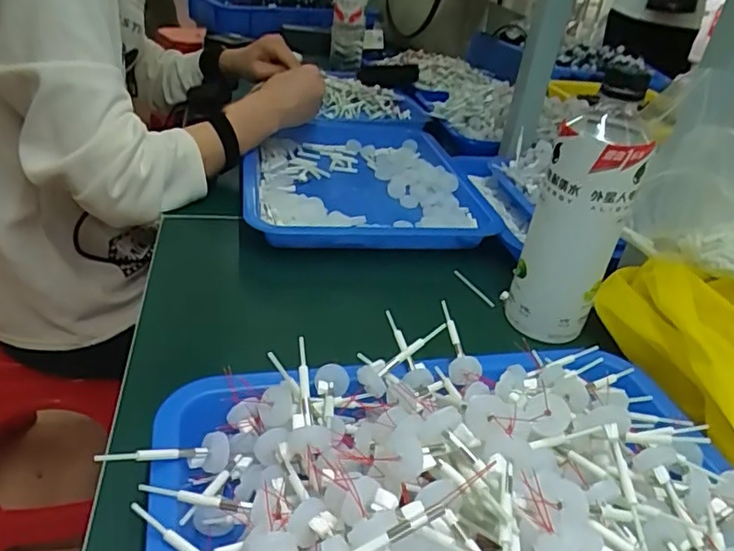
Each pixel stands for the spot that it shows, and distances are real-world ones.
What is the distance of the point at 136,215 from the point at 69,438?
0.833 meters

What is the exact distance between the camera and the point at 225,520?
0.962 feet

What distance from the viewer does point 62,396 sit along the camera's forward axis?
33.70 inches

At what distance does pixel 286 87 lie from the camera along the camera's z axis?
703 mm

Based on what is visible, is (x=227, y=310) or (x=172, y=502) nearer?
(x=172, y=502)

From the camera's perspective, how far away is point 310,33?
51.15 inches

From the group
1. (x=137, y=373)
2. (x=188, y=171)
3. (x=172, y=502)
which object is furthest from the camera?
(x=188, y=171)

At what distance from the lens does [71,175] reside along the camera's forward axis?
538 millimetres

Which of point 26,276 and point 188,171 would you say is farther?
point 26,276

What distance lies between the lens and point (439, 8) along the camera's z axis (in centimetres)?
146.8

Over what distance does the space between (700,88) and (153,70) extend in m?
0.740

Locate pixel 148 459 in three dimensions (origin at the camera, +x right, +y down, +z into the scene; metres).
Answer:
(-0.111, 0.093, 0.294)

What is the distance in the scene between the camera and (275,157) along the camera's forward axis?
75.5 cm

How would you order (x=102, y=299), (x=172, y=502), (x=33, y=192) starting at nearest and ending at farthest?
(x=172, y=502) → (x=33, y=192) → (x=102, y=299)

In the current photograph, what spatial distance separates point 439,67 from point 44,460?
43.85 inches

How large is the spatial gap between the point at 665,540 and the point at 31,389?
855mm

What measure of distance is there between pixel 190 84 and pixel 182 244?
0.419 metres

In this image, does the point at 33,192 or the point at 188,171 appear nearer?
the point at 188,171

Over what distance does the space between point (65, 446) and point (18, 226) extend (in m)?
0.705

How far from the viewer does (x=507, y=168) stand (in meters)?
0.716

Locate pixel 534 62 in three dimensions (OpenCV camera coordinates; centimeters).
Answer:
(21.5, -27.4, 74.7)

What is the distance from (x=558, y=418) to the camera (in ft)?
0.956

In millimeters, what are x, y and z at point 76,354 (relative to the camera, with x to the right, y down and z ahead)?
(-390, 106, 777)
